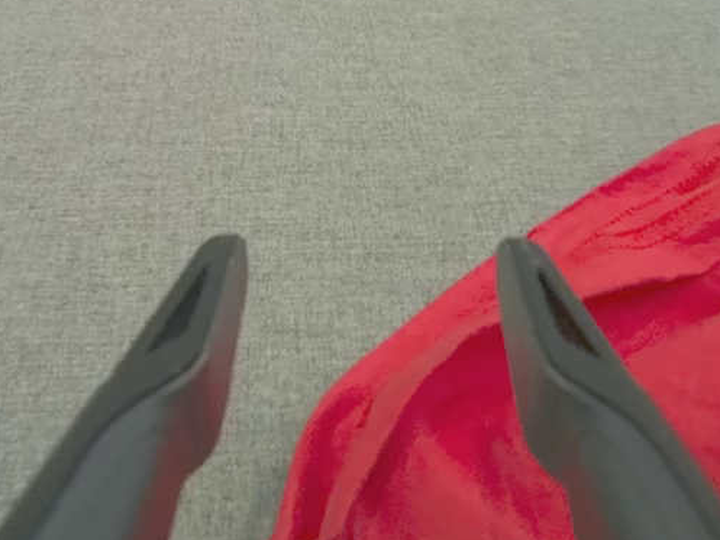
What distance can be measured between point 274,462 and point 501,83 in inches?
5.90

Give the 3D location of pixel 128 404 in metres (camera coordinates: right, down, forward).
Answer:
(-0.025, 0.015, 0.078)

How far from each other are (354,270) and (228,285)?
8.2 cm

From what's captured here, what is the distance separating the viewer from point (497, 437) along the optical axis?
141 millimetres

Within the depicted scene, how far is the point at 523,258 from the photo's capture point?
10.0 centimetres

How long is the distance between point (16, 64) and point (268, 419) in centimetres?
15.7

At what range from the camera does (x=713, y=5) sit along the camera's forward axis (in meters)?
0.29

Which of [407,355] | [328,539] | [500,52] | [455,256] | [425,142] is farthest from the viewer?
[500,52]

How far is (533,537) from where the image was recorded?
12.7 centimetres

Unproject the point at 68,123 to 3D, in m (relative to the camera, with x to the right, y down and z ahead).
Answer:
(-0.087, -0.044, 0.207)

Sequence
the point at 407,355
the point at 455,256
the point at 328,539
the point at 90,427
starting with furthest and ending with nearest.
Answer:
the point at 455,256, the point at 407,355, the point at 328,539, the point at 90,427

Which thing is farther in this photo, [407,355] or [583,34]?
[583,34]

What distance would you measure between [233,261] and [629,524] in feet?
0.19

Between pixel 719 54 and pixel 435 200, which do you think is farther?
pixel 719 54

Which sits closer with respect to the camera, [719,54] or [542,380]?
[542,380]

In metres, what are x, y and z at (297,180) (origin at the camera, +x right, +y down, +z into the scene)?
(-0.017, -0.025, 0.197)

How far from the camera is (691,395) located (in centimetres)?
13.9

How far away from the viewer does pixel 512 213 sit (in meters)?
0.19

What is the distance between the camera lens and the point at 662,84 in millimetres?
242

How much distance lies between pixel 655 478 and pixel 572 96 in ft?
0.60

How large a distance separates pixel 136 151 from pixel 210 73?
0.145 feet

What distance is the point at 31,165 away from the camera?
0.20 m

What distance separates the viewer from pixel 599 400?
0.08 m
